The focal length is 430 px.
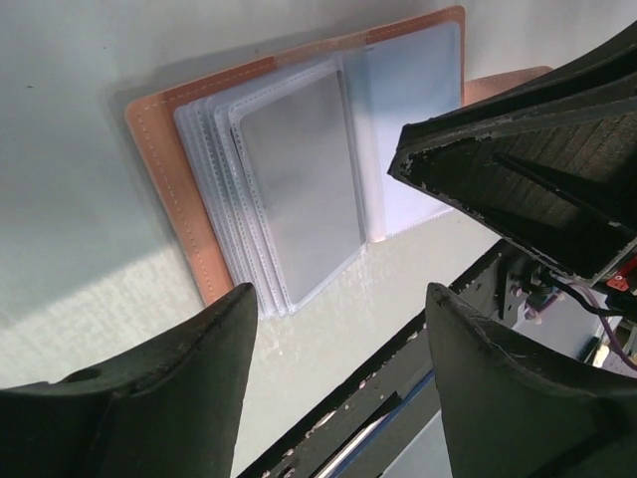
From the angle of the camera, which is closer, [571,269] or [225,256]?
[571,269]

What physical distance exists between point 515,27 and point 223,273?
0.23 m

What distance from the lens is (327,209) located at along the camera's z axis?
0.18 meters

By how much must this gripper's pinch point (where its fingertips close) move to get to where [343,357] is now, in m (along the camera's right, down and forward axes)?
(0.008, 0.055, 0.115)

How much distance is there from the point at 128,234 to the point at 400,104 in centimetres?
12.5

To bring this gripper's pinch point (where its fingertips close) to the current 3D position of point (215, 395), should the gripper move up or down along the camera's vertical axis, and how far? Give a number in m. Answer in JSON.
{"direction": "down", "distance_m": 0.018}

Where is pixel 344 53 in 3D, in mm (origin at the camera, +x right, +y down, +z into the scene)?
(11, -75, 172)

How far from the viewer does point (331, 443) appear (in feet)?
0.94

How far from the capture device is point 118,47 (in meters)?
0.13

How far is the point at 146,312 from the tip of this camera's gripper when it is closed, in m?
0.08

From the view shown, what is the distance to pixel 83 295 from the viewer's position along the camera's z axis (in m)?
0.15

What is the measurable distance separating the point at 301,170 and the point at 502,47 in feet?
0.57

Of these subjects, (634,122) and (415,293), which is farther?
(415,293)

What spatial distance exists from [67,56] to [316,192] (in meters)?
0.09

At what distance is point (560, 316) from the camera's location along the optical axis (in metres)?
0.55

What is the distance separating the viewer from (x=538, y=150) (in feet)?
0.44

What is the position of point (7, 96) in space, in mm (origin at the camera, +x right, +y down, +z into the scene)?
(-82, -38, 118)

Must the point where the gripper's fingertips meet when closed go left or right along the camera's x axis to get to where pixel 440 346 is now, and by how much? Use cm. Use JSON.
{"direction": "right", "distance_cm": 2.7}

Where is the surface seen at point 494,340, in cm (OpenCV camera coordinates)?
(3.8, 2.2, 8.9)

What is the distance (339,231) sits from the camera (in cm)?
19.5

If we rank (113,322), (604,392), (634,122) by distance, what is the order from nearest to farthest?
(604,392) < (634,122) < (113,322)

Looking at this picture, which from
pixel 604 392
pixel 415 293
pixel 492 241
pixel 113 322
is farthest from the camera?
pixel 492 241

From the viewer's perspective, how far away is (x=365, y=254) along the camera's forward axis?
0.791 ft

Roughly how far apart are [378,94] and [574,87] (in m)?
0.08

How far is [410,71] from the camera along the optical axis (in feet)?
0.61

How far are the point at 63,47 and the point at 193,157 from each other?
0.152 feet

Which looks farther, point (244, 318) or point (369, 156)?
point (369, 156)
